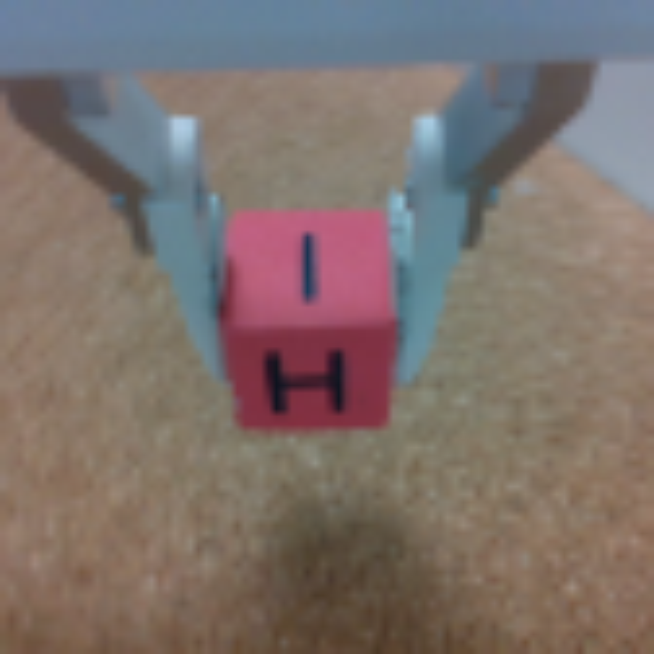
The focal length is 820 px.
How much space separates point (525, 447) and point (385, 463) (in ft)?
0.15

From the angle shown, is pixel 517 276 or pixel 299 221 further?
pixel 517 276

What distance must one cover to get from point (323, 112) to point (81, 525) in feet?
0.81

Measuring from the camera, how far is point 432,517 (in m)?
0.24

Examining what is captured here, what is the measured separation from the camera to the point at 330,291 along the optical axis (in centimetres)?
16.8

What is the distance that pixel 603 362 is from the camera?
294 millimetres

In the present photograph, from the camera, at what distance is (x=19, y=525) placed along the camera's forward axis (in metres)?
0.23

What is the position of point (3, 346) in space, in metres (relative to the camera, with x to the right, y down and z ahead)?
(-0.110, 0.006, 0.274)

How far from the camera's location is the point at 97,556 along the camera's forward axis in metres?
0.23

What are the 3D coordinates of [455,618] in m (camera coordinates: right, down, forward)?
(0.033, 0.079, 0.222)

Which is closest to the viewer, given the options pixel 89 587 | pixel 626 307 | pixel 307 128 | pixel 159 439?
pixel 89 587

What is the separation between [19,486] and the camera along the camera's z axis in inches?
9.39

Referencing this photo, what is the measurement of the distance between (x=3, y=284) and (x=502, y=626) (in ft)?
0.67

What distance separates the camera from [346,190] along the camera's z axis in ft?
1.18

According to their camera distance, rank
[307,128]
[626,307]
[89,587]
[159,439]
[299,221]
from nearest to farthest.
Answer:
1. [299,221]
2. [89,587]
3. [159,439]
4. [626,307]
5. [307,128]

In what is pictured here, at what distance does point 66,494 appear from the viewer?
0.24 meters

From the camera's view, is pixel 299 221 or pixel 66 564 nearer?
pixel 299 221

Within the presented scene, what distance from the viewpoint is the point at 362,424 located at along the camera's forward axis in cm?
19.8

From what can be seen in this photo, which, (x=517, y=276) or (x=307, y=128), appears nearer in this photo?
(x=517, y=276)

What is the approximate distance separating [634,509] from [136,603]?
0.15m

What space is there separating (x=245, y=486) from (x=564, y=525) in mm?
96

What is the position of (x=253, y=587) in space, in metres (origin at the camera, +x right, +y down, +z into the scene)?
(-0.022, 0.071, 0.224)

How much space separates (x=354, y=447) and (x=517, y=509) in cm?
5.3
